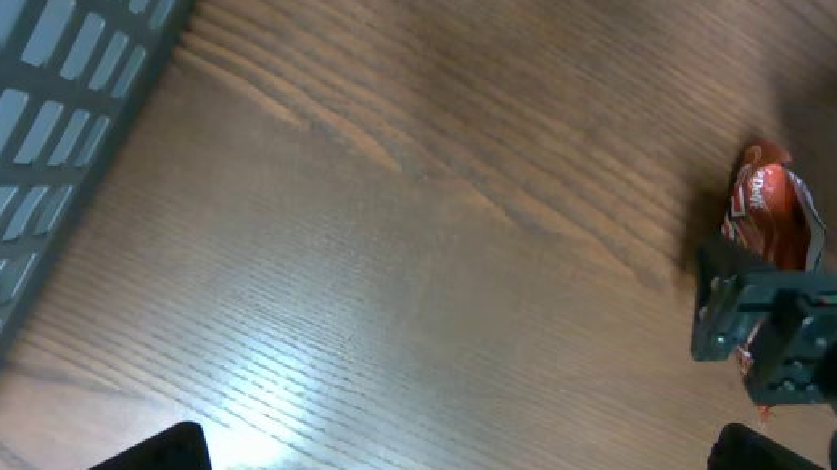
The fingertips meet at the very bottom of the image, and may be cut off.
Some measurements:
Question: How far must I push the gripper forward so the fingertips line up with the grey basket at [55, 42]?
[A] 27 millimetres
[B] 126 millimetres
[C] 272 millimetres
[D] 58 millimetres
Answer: B

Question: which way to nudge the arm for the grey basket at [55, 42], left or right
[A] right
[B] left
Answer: B

